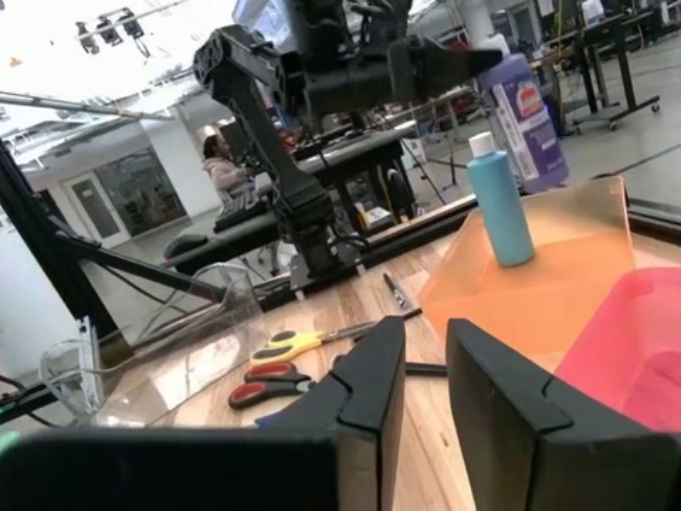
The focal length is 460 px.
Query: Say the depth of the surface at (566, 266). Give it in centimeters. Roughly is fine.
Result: 51 cm
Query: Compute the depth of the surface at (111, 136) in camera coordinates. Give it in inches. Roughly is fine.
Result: 178 in
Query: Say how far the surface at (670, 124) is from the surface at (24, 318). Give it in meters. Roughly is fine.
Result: 5.30 m
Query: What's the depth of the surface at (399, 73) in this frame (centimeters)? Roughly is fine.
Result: 41 cm
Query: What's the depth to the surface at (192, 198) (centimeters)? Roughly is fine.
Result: 478 cm
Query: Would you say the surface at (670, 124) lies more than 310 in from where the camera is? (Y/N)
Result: N
